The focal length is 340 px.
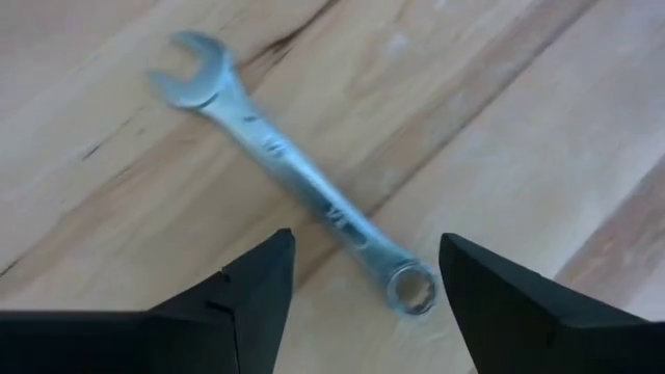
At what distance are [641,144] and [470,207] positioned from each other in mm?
85

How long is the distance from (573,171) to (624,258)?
0.044 m

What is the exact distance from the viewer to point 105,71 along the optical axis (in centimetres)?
11.1

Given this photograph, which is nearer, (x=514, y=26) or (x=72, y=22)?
(x=72, y=22)

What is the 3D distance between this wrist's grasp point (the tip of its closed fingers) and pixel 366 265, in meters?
0.017

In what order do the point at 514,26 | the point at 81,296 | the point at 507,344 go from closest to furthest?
1. the point at 507,344
2. the point at 81,296
3. the point at 514,26

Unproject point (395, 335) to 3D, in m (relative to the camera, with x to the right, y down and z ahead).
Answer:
(0.022, 0.054, 0.126)

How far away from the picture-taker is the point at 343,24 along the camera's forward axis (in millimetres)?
124

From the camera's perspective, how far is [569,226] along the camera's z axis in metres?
0.138

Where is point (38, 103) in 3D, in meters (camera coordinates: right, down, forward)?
(-0.096, -0.028, 0.108)

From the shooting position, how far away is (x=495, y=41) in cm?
13.4

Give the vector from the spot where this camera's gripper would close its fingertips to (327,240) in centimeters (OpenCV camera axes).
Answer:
(-1.3, -0.1, 1.2)

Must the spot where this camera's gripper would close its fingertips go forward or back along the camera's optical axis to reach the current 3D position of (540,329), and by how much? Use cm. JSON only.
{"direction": "back", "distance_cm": 5.0}

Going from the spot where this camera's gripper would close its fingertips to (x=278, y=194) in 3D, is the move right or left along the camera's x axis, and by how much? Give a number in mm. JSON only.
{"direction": "left", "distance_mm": 30}

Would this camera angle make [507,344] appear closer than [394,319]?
Yes

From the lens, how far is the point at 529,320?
0.205 ft

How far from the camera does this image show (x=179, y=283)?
11.4 centimetres

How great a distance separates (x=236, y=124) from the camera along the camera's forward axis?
4.62 inches

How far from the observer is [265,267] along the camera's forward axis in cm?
7.7

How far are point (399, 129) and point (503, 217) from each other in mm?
55

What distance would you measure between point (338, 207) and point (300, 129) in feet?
0.102

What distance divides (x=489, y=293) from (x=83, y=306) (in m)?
0.123

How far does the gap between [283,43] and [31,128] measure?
3.42 inches

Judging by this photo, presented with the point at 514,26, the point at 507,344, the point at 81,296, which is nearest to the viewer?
the point at 507,344

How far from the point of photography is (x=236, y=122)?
0.117 m

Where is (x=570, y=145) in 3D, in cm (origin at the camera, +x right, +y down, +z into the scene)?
(9.8, -1.8, 13.9)
